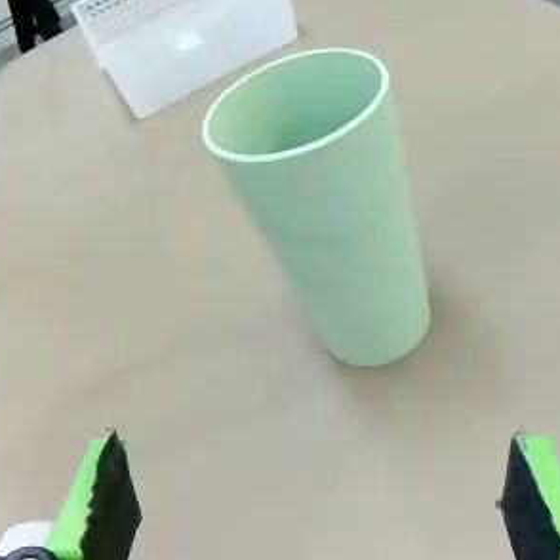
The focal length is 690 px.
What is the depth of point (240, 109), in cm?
32.5
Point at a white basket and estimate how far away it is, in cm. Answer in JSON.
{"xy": [212, 35], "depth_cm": 65.1}
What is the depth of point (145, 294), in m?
0.491
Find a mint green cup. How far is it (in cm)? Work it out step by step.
Position in the image: (353, 208)
Edges: (271, 246), (405, 169)
Size in the image = √((405 - 271)² + (246 - 169)²) = 155 px
Real size ≈ 7.0 cm
Distance from the camera = focal length × real size / size in the image = 690 × 7.0 / 155 = 31.2 cm
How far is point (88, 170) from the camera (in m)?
0.649
